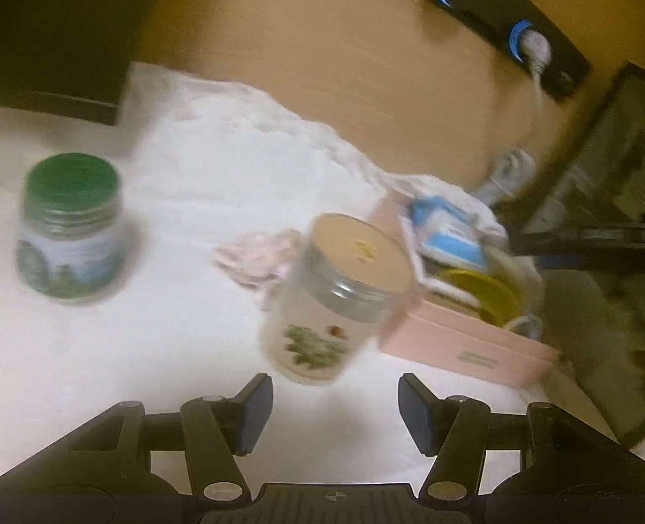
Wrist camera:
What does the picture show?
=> A robot gripper's view of two jars and a pink box of small items on a white cloth.
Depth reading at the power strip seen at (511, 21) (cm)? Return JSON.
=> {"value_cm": 36}
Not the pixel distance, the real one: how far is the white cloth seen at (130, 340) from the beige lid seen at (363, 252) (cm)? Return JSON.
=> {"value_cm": 16}
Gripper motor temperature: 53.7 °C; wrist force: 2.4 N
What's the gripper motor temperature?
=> 53.7 °C
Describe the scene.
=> A white cloth is spread over a wooden surface, with two lidded jars and a crumpled pale pink item on it. To the right is a pink box filled with assorted items, and a white plug sits in a black power strip near the top. Dark gripper jaws reach in from the bottom edge.
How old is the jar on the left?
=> Can't tell from the photo.
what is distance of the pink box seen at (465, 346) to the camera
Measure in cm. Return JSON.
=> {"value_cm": 31}
